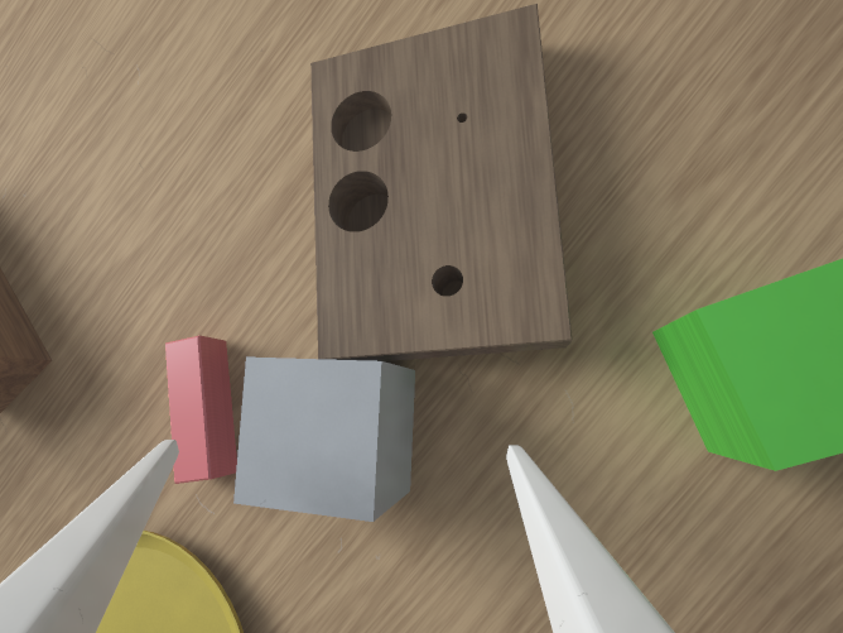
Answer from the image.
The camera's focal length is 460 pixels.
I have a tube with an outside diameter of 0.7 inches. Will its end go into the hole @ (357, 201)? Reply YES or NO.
YES.
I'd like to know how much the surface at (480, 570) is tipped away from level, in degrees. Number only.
0
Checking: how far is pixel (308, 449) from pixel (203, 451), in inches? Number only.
2.7
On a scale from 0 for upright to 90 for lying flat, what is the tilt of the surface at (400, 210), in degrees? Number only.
90
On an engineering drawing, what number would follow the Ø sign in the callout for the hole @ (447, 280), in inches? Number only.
0.5
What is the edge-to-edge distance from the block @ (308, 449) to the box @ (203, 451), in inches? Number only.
1.2
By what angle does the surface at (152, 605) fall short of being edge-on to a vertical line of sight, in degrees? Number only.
90
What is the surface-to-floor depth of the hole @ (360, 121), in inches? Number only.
0.5
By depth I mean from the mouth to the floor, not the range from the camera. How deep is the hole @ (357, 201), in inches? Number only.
0.9
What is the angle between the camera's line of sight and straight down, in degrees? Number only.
15
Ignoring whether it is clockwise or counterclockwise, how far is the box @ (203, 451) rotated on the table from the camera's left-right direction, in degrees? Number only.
80
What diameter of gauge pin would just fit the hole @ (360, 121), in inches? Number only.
1.1
